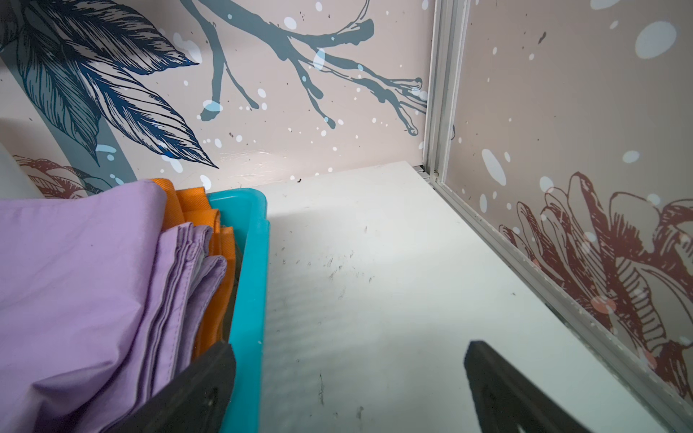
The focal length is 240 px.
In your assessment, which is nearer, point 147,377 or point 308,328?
point 147,377

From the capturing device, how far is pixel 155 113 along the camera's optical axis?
1.420 feet

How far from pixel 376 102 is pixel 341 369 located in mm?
430

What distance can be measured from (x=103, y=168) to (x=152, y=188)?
1.392ft

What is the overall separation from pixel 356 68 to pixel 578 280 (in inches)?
17.48

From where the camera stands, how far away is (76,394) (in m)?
0.102

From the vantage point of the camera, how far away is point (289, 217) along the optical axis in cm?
37.3

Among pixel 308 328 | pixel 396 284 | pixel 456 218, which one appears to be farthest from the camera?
pixel 456 218

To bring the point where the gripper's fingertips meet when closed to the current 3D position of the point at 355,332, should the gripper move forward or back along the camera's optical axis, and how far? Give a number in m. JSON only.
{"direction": "forward", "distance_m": 0.129}

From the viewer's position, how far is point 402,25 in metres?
0.422

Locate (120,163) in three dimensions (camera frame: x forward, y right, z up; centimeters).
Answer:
(45.8, -42.7, 9.0)

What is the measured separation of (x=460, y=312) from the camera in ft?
0.777

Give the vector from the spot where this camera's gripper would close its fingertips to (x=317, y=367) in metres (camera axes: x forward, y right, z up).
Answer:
(0.106, -0.024, -0.067)

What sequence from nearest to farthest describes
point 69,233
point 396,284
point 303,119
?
point 69,233, point 396,284, point 303,119

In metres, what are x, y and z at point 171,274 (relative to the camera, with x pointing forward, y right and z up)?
(0.150, -0.108, -0.034)

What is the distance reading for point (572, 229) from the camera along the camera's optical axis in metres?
0.296

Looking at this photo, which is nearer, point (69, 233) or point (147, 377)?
point (147, 377)

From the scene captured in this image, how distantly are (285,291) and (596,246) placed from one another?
1.149ft

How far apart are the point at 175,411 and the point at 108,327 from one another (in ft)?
0.291

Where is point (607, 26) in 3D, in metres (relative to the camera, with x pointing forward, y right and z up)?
(0.229, 0.248, 0.166)

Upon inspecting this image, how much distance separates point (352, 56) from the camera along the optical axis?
43.5 centimetres

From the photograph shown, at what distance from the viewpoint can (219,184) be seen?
49.8 centimetres

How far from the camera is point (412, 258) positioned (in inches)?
11.63

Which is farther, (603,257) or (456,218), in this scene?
(456,218)

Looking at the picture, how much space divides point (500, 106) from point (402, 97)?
6.97 inches

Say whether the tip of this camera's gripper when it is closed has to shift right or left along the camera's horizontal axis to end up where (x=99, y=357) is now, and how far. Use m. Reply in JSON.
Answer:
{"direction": "left", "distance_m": 0.111}

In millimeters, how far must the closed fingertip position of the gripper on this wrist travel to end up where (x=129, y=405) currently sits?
97
